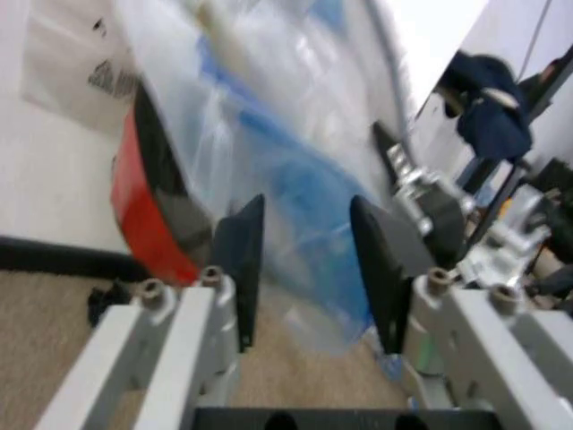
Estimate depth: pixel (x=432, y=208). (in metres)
around 0.216 metres
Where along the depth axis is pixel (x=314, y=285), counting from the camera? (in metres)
around 0.159 metres
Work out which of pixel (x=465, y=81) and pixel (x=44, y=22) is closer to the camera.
pixel (x=44, y=22)
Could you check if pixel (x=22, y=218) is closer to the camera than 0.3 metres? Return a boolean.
false
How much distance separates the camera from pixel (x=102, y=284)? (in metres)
around 0.541 metres
